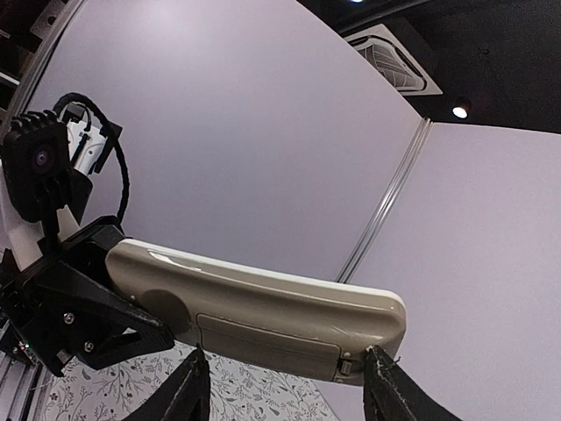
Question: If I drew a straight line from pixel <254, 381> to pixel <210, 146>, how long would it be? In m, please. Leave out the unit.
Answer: 0.613

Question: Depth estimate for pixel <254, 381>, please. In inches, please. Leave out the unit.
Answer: 27.7

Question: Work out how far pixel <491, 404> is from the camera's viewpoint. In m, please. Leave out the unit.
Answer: 0.415

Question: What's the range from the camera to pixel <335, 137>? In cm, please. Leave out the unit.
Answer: 81.0

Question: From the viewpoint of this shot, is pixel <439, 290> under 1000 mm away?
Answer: yep

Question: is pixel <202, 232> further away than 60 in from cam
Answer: nope

